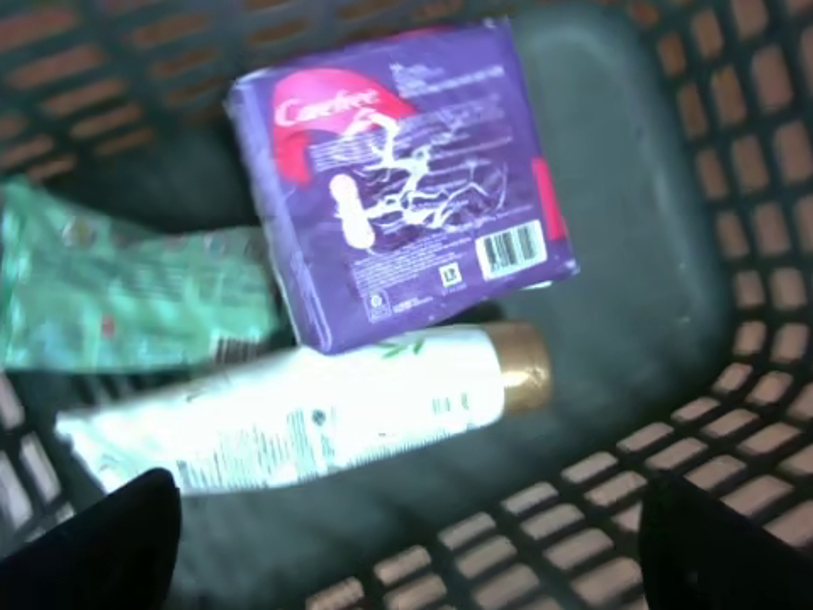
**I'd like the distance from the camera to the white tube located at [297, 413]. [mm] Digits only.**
245

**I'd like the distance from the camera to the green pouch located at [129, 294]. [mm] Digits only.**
237

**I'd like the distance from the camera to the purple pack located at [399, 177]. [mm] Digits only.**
224

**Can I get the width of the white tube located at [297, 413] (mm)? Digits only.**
59

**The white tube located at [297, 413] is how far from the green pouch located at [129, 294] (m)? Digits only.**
0.09

